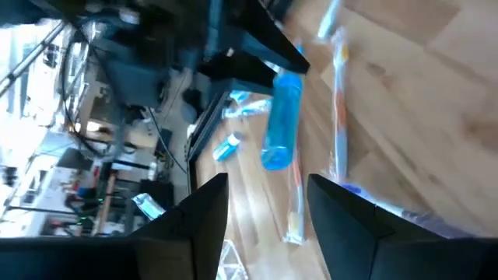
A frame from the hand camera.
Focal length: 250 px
Checking: how far is the held tube seen at (x=282, y=120) from my camera right now (centimetres)? Format: JSON
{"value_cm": 16.7}
need to line up on the held tube seen at (x=282, y=120), how much each way
I need it in centimetres. Format: JSON Positive means right and up.
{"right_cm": 1.0, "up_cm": 1.2}
